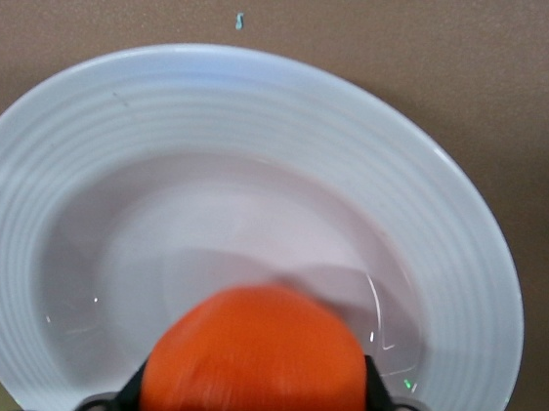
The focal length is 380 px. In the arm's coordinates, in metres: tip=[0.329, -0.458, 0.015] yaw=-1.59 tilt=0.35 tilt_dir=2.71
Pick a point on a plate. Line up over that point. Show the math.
Plate: at (161, 176)
Where the gripper would land: (270, 349)
Gap right in the image ≈ -0.035 m
Gap up in the image ≈ 0.089 m
Image right, in the arm's axes = (cos(yaw), sin(yaw)) = (cos(-1.59), sin(-1.59)) = (-0.019, -1.000)
Image up, in the arm's axes = (-sin(yaw), cos(yaw)) = (1.000, -0.019)
Move = gap right × image right + gap up × image up = -0.035 × (-0.019, -1.000) + 0.089 × (1.000, -0.019) = (0.090, 0.033) m
Target = tip + move = (0.329, -0.458) + (0.090, 0.033) = (0.419, -0.425) m
Distance to move = √(0.090² + 0.033²) = 0.096 m
Lined up already (within 0.02 m)? 0.096 ≥ 0.02, so no
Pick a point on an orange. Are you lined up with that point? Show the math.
Orange: at (255, 378)
Where the gripper would land: (270, 349)
Gap right in the image ≈ 0.008 m (measured in the arm's xy plane; from this camera angle, the point appears left of the landing spot)
Gap up in the image ≈ 0.042 m (measured in the arm's xy plane; from this camera angle, the point appears below the landing spot)
Image right, in the arm's axes = (cos(yaw), sin(yaw)) = (cos(-1.59), sin(-1.59)) = (-0.019, -1.000)
Image up, in the arm's axes = (-sin(yaw), cos(yaw)) = (1.000, -0.019)
Move = gap right × image right + gap up × image up = 0.008 × (-0.019, -1.000) + 0.042 × (1.000, -0.019) = (0.042, -0.009) m
Target = tip + move = (0.329, -0.458) + (0.042, -0.009) = (0.371, -0.467) m
Distance to move = √(0.042² + (-0.009)²) = 0.043 m
Lined up (within 0.02 m)? 0.043 ≥ 0.02, so no
